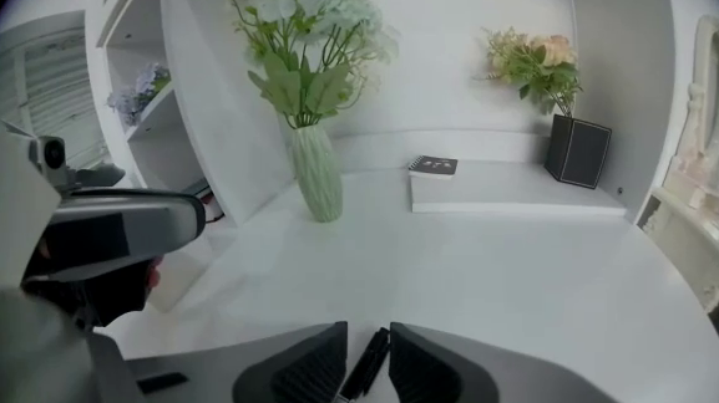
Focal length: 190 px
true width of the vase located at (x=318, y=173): 5.3 centimeters
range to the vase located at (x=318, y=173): 21.2 centimeters
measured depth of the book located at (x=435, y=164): 33.7 centimeters
